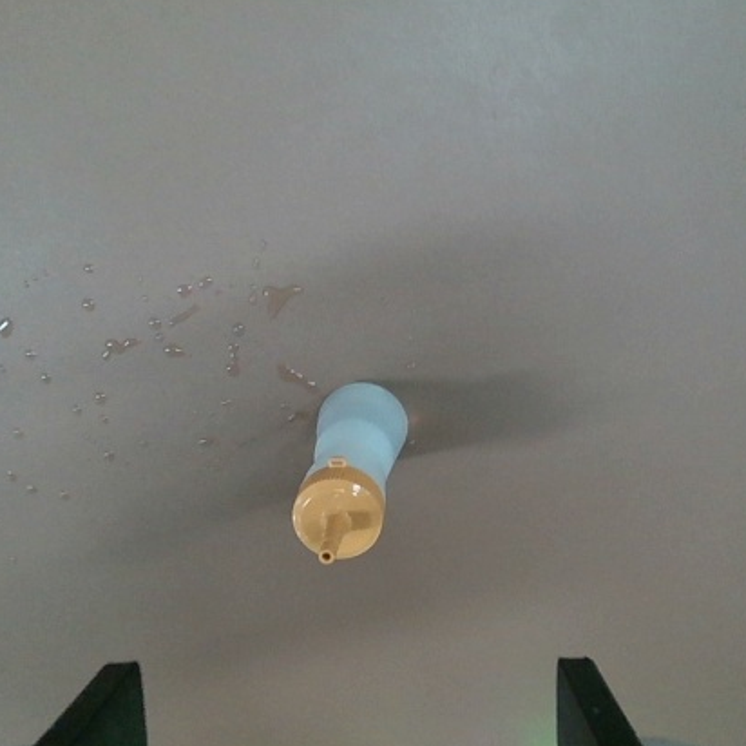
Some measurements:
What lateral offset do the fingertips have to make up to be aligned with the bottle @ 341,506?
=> Roughly 2.0 cm left for the bottle @ 341,506.
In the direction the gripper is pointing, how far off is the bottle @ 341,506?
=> The bottle @ 341,506: 23.8 cm.
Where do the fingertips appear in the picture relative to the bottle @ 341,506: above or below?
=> In the picture, the fingertips are below the bottle @ 341,506.
